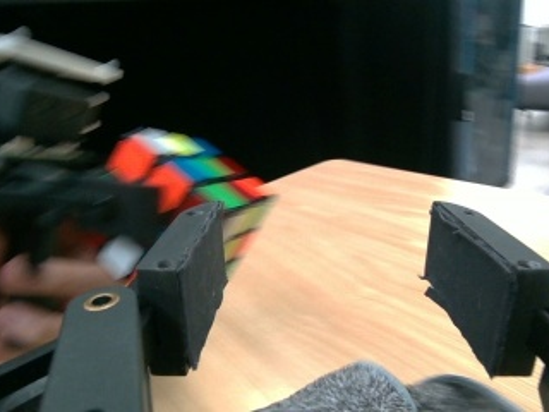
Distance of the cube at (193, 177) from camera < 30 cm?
yes

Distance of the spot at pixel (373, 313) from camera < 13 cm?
no

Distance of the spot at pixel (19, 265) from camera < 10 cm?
no

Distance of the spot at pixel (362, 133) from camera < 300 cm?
yes

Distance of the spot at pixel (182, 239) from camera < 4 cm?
no

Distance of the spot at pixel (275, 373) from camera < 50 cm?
yes

